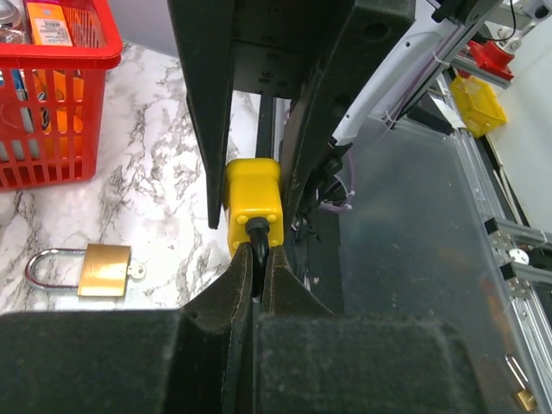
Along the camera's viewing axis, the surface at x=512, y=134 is 250 cm out.
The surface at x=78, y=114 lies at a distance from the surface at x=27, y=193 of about 15 cm.
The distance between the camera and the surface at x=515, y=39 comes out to 116 cm.
